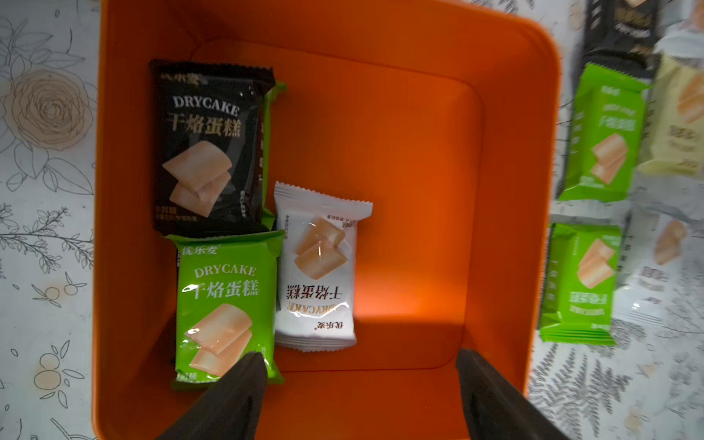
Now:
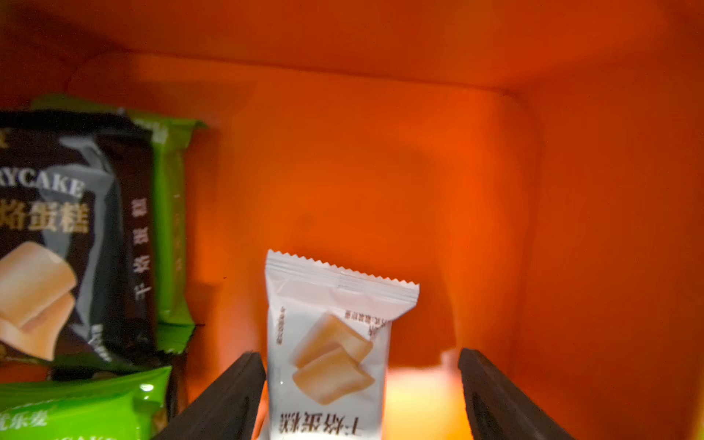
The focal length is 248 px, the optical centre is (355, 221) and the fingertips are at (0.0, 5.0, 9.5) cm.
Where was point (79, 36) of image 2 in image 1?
[214, 26]
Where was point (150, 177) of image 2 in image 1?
[263, 113]
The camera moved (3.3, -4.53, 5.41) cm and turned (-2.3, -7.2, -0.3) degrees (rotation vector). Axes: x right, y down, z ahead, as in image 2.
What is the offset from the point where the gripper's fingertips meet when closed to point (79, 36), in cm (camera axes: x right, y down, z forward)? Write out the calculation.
Same point in image 1: (214, 26)
Lens distortion: small
Without the rotation = (214, 26) rotated by (2.3, 7.2, 0.3) degrees = (250, 21)
Shift in x = 250 - 79 = 171 px
Pixels from centre = 250 - 355 = -105 px
Depth = (focal length * move right - pixels from centre * move ahead) / shift = (248 * 3.3 - (-105) * 5.41) / 171 = (818.4 - (-568.05)) / 171 = 1386.45 / 171 = 8.1 cm
Right of the camera ~ -9.1 cm
Down from the camera ~ -5.7 cm
Offset = (right, down, depth) - fingertips = (-9.1, -5.7, 8.1) - (0.0, 5.0, 9.5) = (-9.1, -10.7, -1.4) cm
Between the fingers? no
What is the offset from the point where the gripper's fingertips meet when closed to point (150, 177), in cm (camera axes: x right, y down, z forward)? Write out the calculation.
Same point in image 1: (263, 113)
Lens distortion: small
Without the rotation = (263, 113) rotated by (2.3, 7.2, 0.3) degrees = (296, 105)
Shift in x = 296 - 150 = 146 px
Pixels from centre = 296 - 355 = -59 px
Depth = (focal length * move right - pixels from centre * move ahead) / shift = (248 * 3.3 - (-59) * 5.41) / 146 = (818.4 - (-319.19)) / 146 = 1137.59 / 146 = 7.8 cm
Right of the camera = (x - centre x) * depth / focal length = (150 - 355) * 7.8 / 248 = -6.4 cm
Down from the camera = (y - centre y) * depth / focal length = (177 - 221) * 7.8 / 248 = -1.4 cm
Offset = (right, down, depth) - fingertips = (-6.4, -1.4, 7.8) - (0.0, 5.0, 9.5) = (-6.4, -6.4, -1.7) cm
Between the fingers? no
